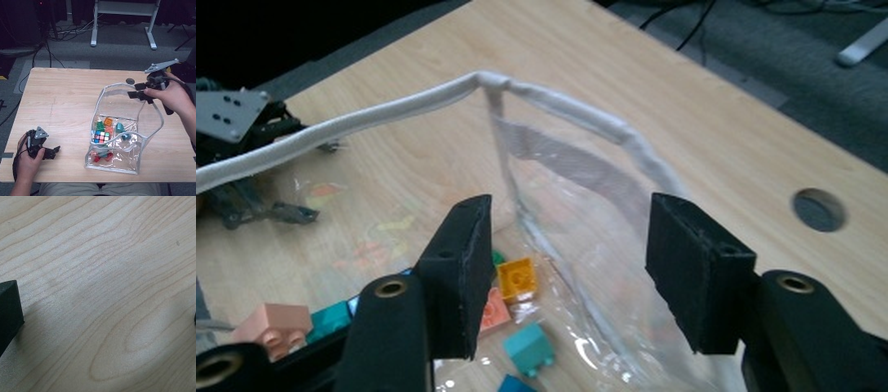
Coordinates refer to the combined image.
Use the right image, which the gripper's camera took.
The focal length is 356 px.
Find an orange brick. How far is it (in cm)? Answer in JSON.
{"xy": [518, 278], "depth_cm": 31.7}
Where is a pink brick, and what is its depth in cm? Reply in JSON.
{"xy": [273, 323], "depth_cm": 22.6}
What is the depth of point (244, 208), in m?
0.331
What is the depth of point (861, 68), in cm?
131.0
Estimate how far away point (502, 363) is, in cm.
29.8
